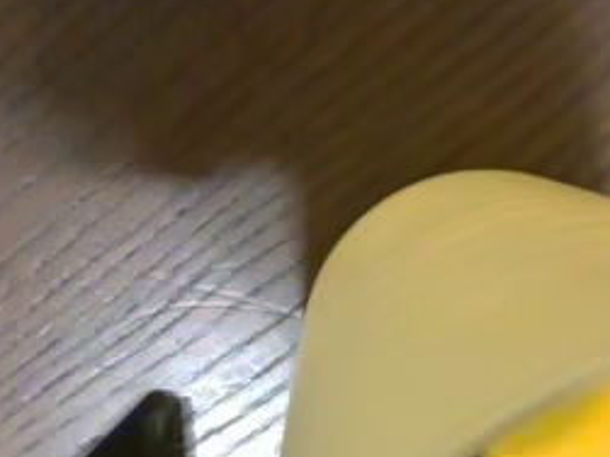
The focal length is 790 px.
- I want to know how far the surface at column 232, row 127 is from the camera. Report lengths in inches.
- Its depth is about 5.0 in.
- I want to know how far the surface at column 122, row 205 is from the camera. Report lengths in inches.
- Its depth is about 5.1 in.
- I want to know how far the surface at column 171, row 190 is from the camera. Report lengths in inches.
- Its depth is about 5.1 in.
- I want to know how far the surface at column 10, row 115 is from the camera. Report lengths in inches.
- Its depth is about 4.9 in.
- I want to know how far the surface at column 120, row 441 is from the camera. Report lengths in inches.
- Its depth is about 3.3 in.
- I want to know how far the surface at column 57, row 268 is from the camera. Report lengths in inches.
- Its depth is about 5.2 in.
